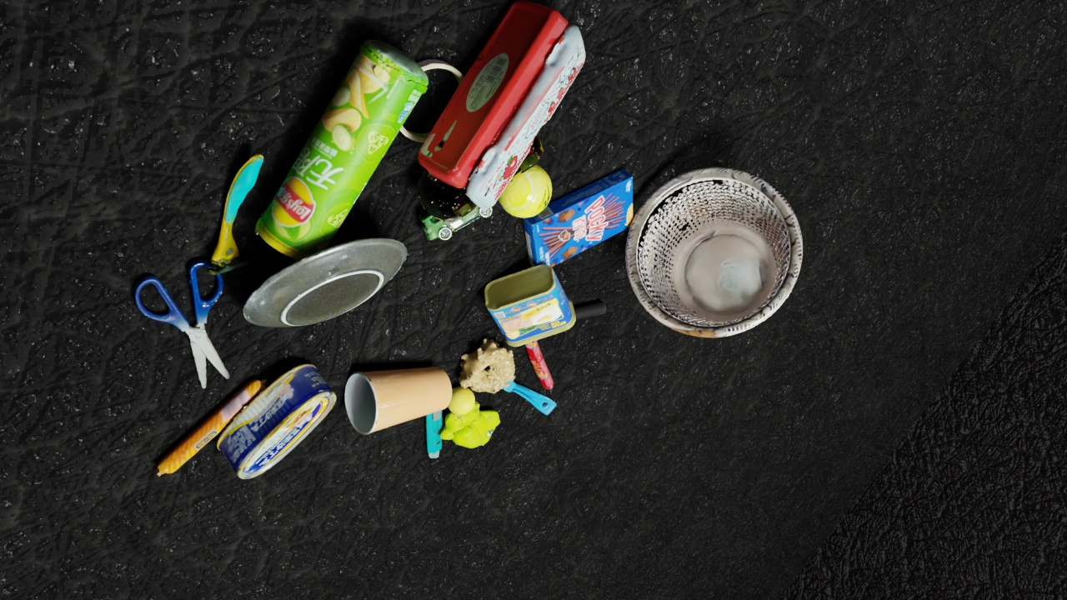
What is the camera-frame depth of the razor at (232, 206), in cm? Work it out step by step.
Edges: (248, 159), (222, 274)
Real size across the view ≈ 11.3 cm
Apparent size = sqrt((248 - 222)^2 + (274 - 159)^2) = 118 px
Focal length ≈ 760 px
Depth = focal length * real size / apparent size = 760 * 11.3 / 118 = 72.8 cm
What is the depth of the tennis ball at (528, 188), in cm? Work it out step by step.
Edges: (508, 214), (548, 174)
Real size across the view ≈ 6.6 cm
Apparent size = sqrt((548 - 508)^2 + (214 - 174)^2) = 57 px
Depth = focal length * real size / apparent size = 760 * 6.6 / 57 = 88.0 cm
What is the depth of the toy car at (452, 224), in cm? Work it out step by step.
Edges: (423, 231), (490, 211)
Real size across the view ≈ 8.0 cm
Apparent size = sqrt((490 - 423)^2 + (231 - 211)^2) = 70 px
Depth = focal length * real size / apparent size = 760 * 8.0 / 70 = 86.9 cm
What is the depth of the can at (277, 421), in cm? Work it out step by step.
Edges: (230, 464), (323, 378)
Real size across the view ≈ 14.8 cm
Apparent size = sqrt((323 - 230)^2 + (464 - 378)^2) = 127 px
Depth = focal length * real size / apparent size = 760 * 14.8 / 127 = 88.6 cm
